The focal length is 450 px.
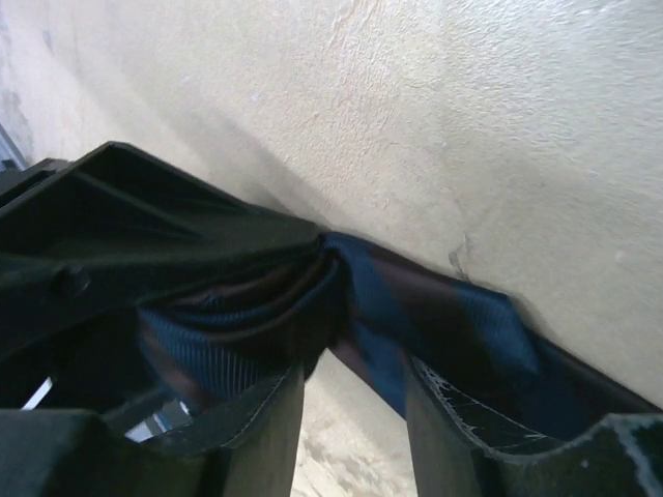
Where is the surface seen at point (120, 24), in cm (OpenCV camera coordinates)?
(-11.0, -11.8, 24.2)

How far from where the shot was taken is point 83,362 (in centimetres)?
15.5

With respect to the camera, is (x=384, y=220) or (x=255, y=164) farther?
(x=255, y=164)

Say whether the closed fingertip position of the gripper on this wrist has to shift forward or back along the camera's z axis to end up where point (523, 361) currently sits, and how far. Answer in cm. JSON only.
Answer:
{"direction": "back", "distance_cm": 2.7}

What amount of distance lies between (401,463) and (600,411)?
9.8 cm

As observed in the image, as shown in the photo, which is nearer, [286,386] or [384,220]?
[286,386]

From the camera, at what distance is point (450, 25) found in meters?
0.111

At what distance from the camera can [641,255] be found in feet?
0.311

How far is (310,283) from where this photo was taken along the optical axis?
153mm

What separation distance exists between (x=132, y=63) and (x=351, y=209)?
167 mm

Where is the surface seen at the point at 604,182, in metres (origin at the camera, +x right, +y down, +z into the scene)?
(0.061, -0.015, 0.096)

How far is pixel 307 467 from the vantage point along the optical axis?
0.247 metres

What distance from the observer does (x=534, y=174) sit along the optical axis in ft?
0.352

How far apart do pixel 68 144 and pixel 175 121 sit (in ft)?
0.650

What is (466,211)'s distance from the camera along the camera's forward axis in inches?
4.90

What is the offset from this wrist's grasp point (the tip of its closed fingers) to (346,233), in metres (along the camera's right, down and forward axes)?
(-0.001, -0.043, 0.016)

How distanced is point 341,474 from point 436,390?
0.142 meters

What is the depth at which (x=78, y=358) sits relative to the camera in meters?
0.155

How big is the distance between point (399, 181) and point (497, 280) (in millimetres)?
42

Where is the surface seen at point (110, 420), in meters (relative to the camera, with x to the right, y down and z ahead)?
(-0.071, 0.056, 0.148)

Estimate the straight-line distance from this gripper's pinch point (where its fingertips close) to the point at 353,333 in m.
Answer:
0.019

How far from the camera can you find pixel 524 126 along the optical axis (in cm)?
10.5

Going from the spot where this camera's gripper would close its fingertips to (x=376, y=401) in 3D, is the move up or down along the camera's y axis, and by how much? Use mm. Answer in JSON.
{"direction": "down", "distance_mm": 25}

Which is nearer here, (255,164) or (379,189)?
(379,189)

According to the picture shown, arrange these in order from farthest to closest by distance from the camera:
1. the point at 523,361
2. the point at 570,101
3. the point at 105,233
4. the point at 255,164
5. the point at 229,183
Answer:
the point at 229,183 → the point at 255,164 → the point at 105,233 → the point at 523,361 → the point at 570,101

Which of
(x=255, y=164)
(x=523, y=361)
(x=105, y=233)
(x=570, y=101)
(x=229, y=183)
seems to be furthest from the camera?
(x=229, y=183)

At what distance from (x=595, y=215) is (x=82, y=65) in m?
0.318
